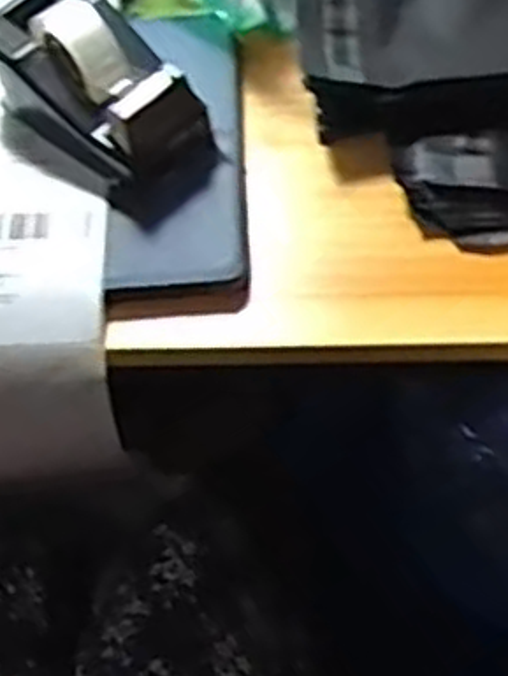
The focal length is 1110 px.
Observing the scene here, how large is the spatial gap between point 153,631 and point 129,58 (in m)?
0.288

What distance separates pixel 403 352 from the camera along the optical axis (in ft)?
1.534

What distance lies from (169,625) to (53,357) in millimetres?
181

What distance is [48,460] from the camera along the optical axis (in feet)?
1.716

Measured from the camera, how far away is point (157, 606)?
585mm

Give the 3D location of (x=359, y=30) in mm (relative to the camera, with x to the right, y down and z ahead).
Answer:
(49, -141, 510)

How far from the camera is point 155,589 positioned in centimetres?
59.1

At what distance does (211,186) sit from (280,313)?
65 millimetres

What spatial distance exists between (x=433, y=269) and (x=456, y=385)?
318 millimetres

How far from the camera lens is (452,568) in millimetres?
839

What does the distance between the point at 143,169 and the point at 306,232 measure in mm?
77

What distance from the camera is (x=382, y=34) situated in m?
0.511

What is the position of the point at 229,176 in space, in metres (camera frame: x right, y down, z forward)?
(-0.011, -0.072, 0.493)

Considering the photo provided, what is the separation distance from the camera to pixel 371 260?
0.486 meters

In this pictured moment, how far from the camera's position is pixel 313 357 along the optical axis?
47.2cm

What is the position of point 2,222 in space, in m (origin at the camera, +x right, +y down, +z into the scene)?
(-0.108, -0.050, 0.482)

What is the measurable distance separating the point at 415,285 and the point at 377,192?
51 mm

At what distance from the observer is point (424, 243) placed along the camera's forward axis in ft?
1.607
